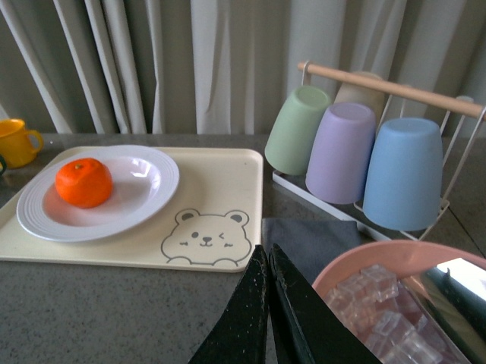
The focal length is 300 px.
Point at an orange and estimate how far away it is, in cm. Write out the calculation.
Location: (83, 180)
Edge pixels: (78, 159), (88, 207)
Span in pixels = √((88 − 78)² + (207 − 159)²) = 49 px
Real span ≈ 7.2 cm
Depth = focal length × real span ÷ span in pixels = 300 × 7.2 ÷ 49 = 44.1 cm
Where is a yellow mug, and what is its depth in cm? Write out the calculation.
Location: (19, 152)
Edge pixels: (21, 120), (21, 166)
Span in pixels = 166 − 120 = 46 px
Real span ≈ 8.5 cm
Depth = focal length × real span ÷ span in pixels = 300 × 8.5 ÷ 46 = 55.4 cm
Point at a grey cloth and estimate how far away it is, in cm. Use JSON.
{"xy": [311, 243], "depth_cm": 36.8}
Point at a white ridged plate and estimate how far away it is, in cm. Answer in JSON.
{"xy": [144, 172], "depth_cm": 49.8}
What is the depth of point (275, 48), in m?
0.547
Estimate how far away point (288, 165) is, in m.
0.413
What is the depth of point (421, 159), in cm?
28.8
